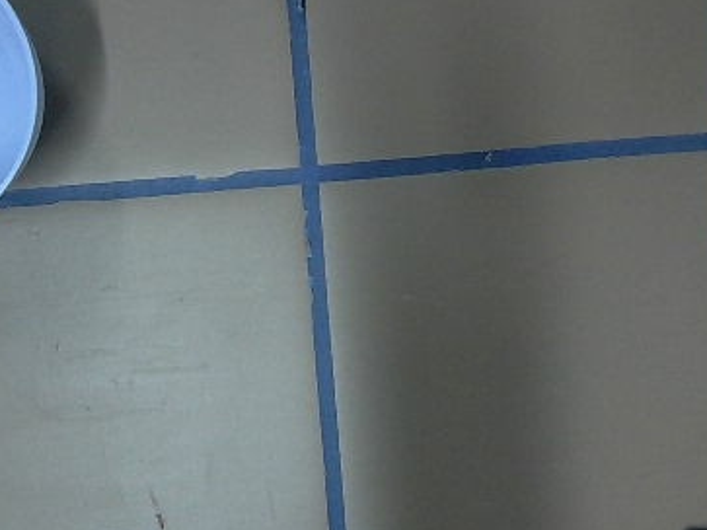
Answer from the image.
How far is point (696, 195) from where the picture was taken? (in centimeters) The camera is 51.8 centimeters from point (696, 195).
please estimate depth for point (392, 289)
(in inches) 20.5 inches, roughly.
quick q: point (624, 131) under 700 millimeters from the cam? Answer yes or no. Yes.
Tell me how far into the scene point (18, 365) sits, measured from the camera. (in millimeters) It's roughly 518 millimeters from the lens.
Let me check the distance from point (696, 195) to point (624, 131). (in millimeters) I get 55 millimeters.
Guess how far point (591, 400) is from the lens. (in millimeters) Close to 531 millimeters.
